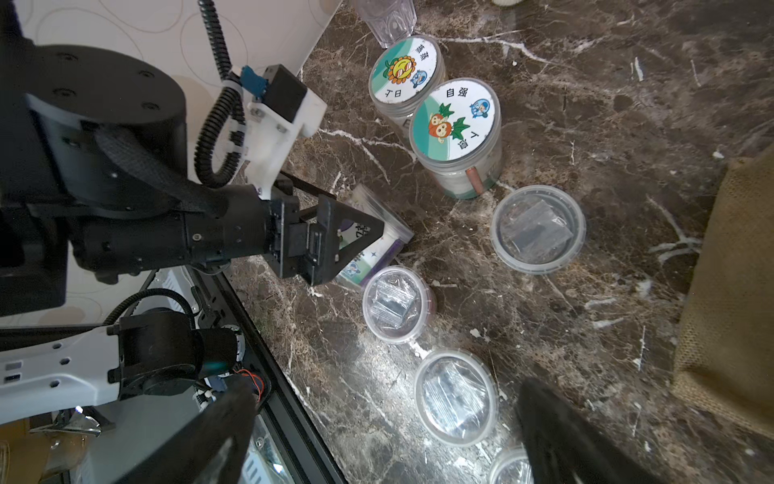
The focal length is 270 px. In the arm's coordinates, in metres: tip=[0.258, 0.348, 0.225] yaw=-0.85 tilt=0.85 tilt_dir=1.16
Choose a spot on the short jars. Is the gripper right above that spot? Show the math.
Short jars: at (457, 398)
Where the gripper would land: (465, 355)
Gap right in the image: about -0.009 m
Gap up in the image: about -0.032 m
Image right, in the arm's axes = (cos(yaw), sin(yaw)) = (cos(-0.85), sin(-0.85)) = (0.660, -0.751)
Image up, in the arm's axes = (-sin(yaw), cos(yaw)) = (0.751, 0.660)
Move = gap right * image right + gap up * image up = -0.009 * (0.660, -0.751) + (-0.032) * (0.751, 0.660) = (-0.030, -0.014) m
Goal = tip + move = (0.258, 0.348) + (-0.030, -0.014) = (0.228, 0.334) m
Distance to move = sqrt((-0.030)^2 + (-0.014)^2) = 0.033 m
Lined up (within 0.02 m)? 0.033 >= 0.02, so no
